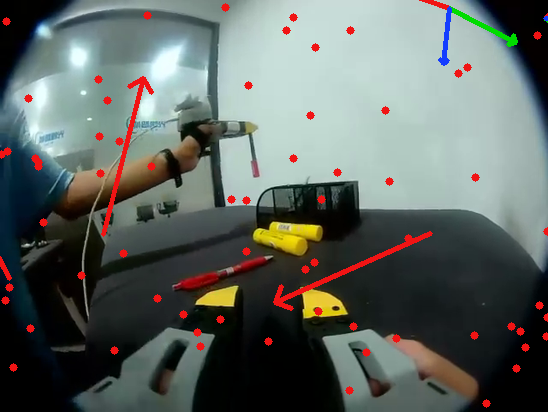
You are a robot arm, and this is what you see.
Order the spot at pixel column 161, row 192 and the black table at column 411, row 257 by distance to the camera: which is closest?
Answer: black table at column 411, row 257
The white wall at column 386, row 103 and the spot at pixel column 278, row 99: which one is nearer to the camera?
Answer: white wall at column 386, row 103
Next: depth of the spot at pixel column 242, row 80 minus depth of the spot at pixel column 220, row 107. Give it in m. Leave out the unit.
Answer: -0.177
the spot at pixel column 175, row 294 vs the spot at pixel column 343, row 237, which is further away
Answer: spot at pixel column 343, row 237
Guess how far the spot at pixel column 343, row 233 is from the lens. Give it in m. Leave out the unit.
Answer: 0.339
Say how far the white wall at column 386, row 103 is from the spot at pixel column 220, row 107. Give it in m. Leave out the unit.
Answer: 0.973
